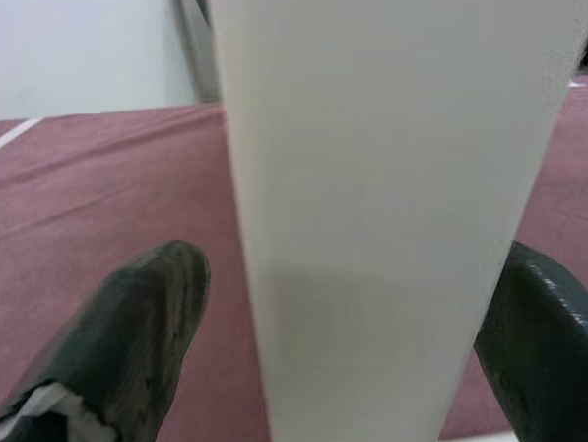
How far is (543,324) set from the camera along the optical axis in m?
0.07

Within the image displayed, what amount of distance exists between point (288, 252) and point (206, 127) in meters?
0.52

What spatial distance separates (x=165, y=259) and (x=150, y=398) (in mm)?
25

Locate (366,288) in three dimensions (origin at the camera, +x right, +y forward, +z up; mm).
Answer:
(11, 63, -10)

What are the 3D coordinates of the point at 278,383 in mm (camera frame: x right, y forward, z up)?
(-3, 79, -32)

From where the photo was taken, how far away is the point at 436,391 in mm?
79

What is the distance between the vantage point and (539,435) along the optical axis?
0.216 feet

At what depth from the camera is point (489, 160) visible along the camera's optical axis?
5.3cm

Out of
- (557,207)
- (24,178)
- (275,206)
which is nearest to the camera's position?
(275,206)

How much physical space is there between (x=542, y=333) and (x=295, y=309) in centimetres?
4.0

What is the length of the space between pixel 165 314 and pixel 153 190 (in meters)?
0.36

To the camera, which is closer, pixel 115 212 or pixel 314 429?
pixel 314 429

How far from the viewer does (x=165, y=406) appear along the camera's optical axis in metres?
0.07

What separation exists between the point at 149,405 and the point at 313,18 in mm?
64

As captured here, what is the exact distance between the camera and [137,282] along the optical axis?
7.1 cm

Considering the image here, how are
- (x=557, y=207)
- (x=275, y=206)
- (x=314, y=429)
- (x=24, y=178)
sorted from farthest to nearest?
(x=24, y=178) → (x=557, y=207) → (x=314, y=429) → (x=275, y=206)

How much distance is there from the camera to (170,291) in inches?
3.00

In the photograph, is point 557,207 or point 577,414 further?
point 557,207

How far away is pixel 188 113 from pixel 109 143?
5.10 inches

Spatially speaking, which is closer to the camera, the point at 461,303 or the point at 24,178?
the point at 461,303

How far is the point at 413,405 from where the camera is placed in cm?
8.0

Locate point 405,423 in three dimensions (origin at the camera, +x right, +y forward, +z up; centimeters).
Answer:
(2.3, 8.4, -4.2)

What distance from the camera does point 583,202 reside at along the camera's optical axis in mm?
334
